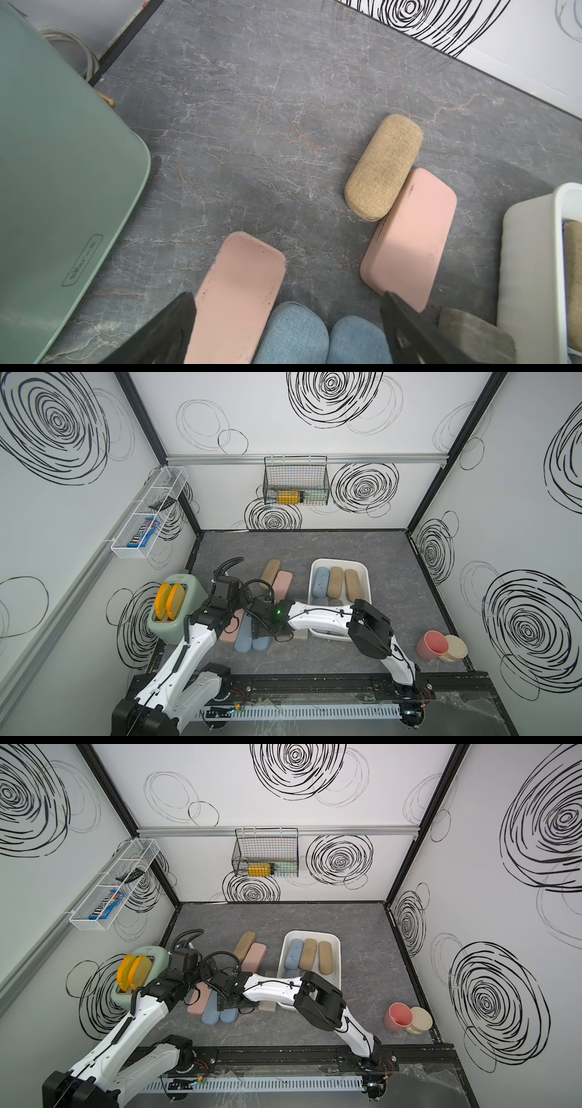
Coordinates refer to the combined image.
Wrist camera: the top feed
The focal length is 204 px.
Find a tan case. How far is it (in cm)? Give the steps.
Location: (383, 166)
Opposite edges: (362, 155), (405, 179)
Apparent size = sqrt((405 - 362)^2 + (179 - 155)^2) = 49 px
Actual size ≈ 5.9 cm
Depth = focal length * actual size / apparent size = 204 * 5.9 / 49 = 24.6 cm
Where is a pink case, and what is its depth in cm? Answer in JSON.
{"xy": [412, 233], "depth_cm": 24.1}
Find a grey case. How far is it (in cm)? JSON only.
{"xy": [469, 330], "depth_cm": 21.7}
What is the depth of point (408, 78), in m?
0.362
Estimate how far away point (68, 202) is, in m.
0.141
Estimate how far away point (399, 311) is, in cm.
8.0
